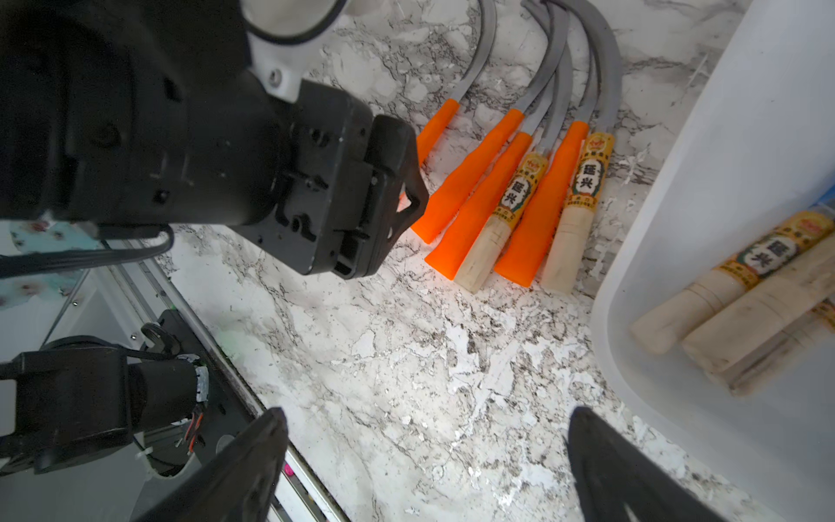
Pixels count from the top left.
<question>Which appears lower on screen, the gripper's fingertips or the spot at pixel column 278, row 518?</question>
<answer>In the camera image, the spot at pixel column 278, row 518 appears lower than the gripper's fingertips.</answer>
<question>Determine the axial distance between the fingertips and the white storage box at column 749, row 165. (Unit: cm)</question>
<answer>Something like 16.3 cm.</answer>
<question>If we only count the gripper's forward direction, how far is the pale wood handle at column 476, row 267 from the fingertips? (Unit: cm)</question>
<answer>Roughly 15.3 cm ahead of the tips.</answer>
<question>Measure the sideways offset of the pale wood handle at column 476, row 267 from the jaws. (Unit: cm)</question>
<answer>That's 4.7 cm right.</answer>
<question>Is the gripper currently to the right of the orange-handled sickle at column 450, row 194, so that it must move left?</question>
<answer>No</answer>
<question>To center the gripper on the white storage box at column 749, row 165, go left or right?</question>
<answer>I'd say right.</answer>
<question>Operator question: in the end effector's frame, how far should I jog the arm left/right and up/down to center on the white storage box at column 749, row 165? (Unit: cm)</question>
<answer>Go 24.5 cm right and 4.9 cm up.</answer>
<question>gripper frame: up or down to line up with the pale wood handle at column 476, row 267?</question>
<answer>Go down.</answer>
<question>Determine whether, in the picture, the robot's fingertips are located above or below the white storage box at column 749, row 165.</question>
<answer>The robot's fingertips appear below the white storage box at column 749, row 165 in the picture.</answer>
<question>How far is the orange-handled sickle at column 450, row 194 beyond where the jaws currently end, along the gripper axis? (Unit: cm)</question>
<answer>Roughly 21.0 cm.</answer>
